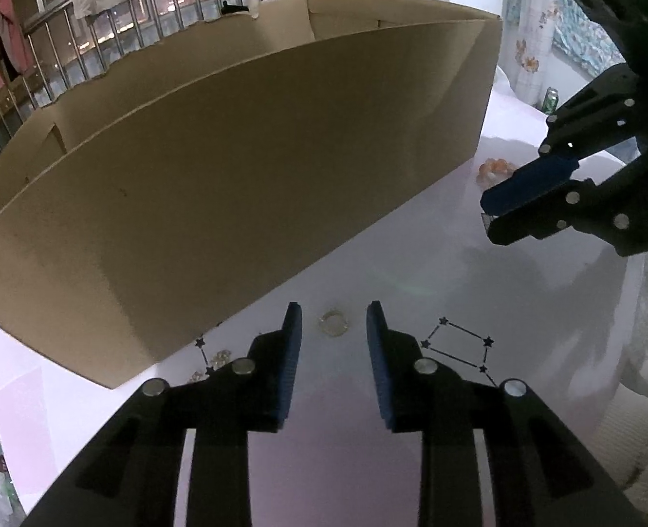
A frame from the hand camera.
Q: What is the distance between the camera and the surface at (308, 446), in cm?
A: ~11.0 centimeters.
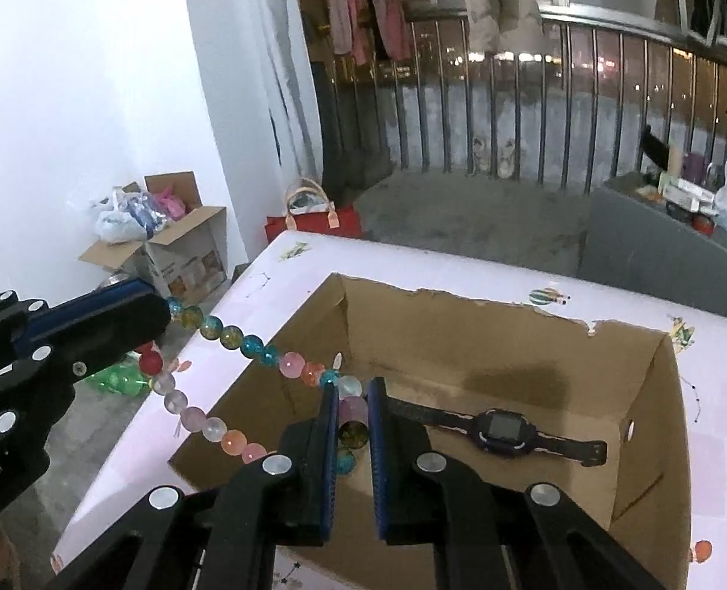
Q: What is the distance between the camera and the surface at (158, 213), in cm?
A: ~109.4 centimeters.
